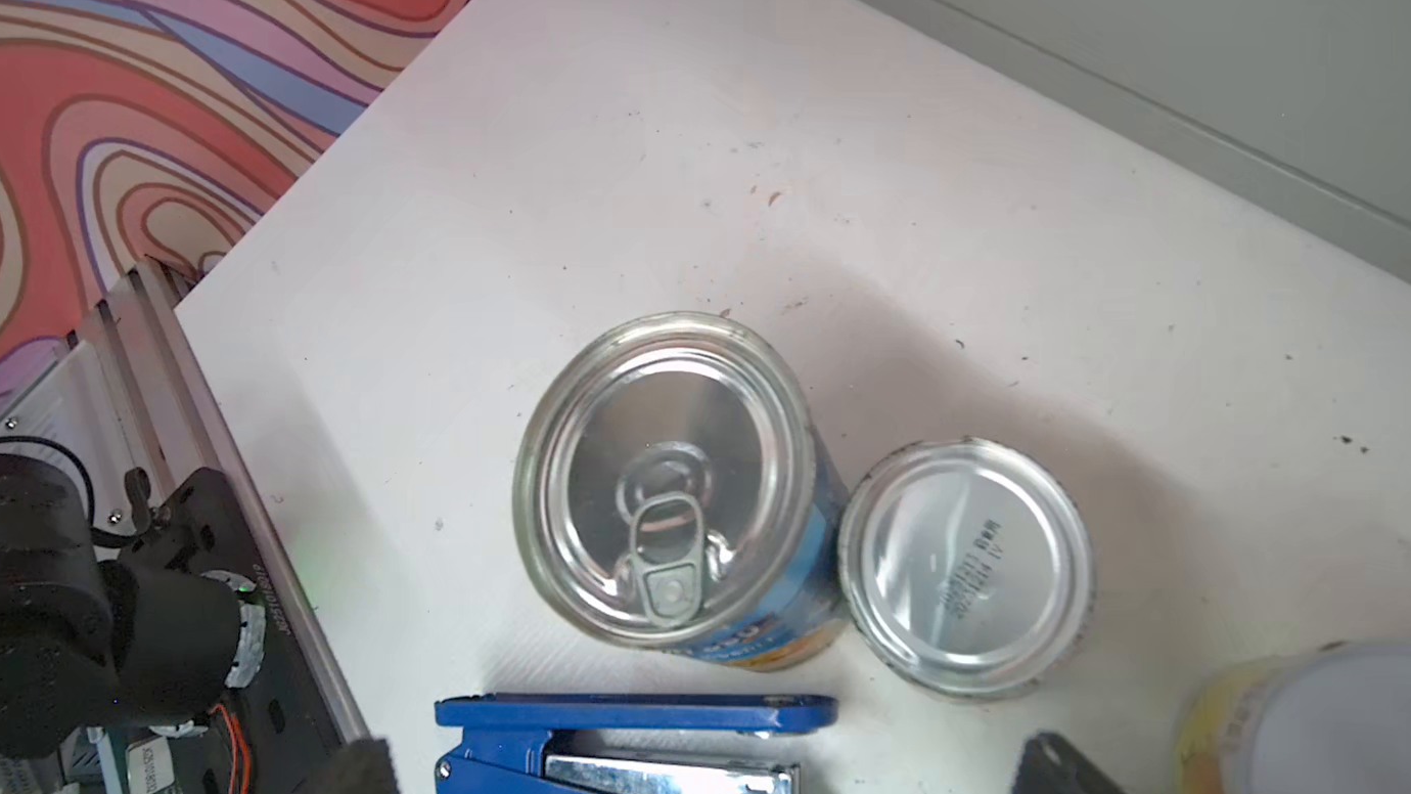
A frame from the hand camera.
the small can at pixel (962, 566) how wide

63 mm

Give the depth of the blue stapler relative to the camera.

237 mm

Say the depth of the tall can at pixel (664, 482).

185 mm

Along the viewing direction, how far away is the small can at pixel (962, 566)?

183 mm

